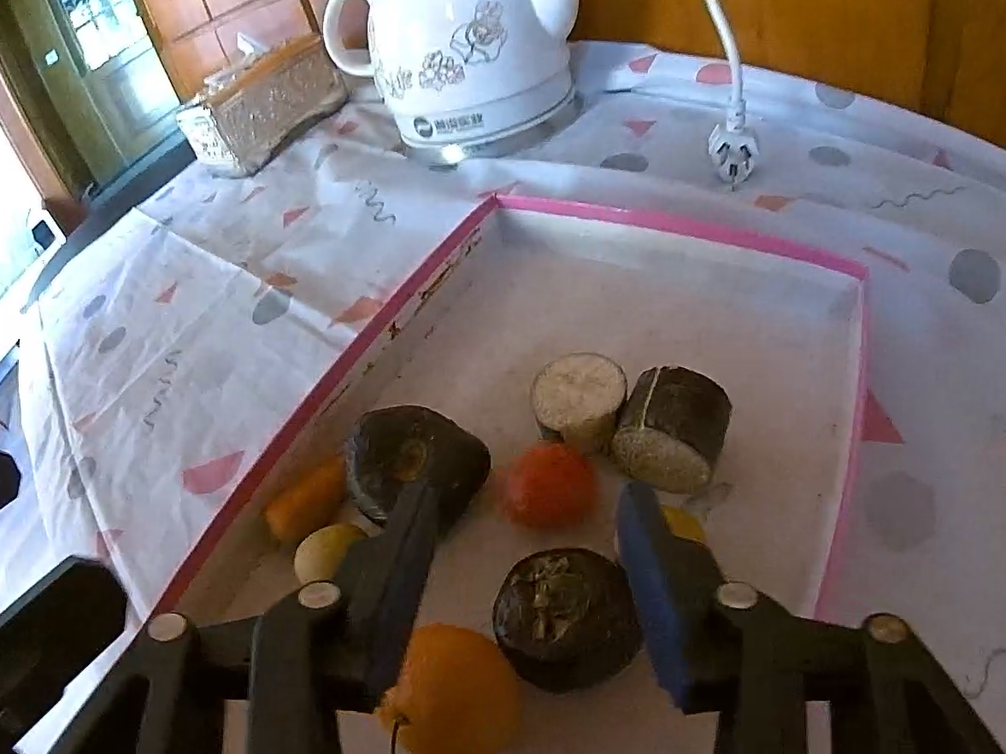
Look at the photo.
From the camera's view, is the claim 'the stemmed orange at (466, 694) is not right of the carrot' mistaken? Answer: yes
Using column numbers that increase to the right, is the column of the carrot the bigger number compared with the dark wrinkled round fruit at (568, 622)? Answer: no
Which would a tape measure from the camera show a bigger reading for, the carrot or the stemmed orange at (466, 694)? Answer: the carrot
